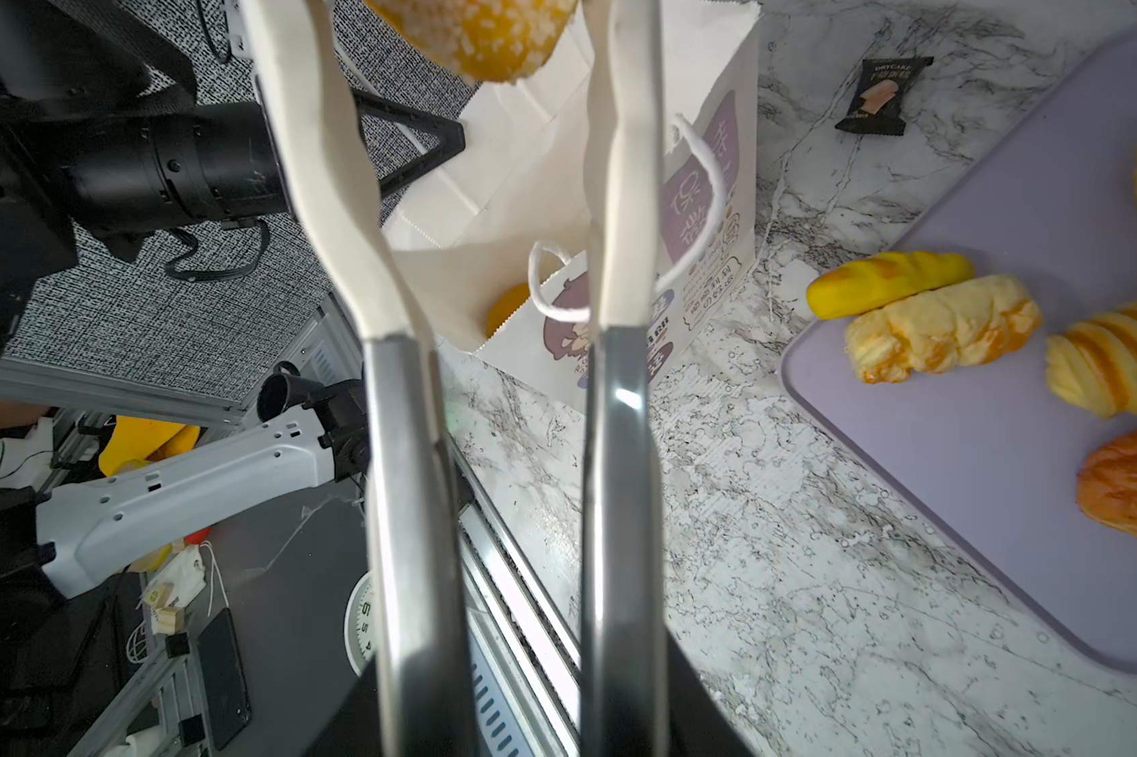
Prompt: To grasp the ridged pastry at column 971, row 322, what opening width is needed in cm? Digits only.
Response: 5.4

Prompt: camera to the ridged pastry at column 971, row 322 distance pls
(Unit: cm) Digits only.
Response: 31.1

Prompt: Give the 3D distance separating the lavender tray at column 979, row 446 and the ridged pastry at column 971, row 322. (Unit: cm) Digits only.
Response: 9.3

